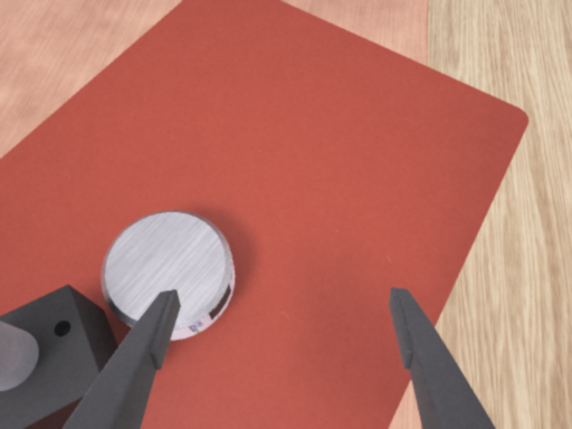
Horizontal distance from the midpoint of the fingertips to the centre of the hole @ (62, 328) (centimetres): 11.8
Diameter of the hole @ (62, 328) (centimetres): 0.9
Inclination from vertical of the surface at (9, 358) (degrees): 0
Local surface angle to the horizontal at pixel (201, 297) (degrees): 0
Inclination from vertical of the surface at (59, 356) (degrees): 90
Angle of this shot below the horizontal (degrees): 63
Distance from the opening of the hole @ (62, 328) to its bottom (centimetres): 1.2
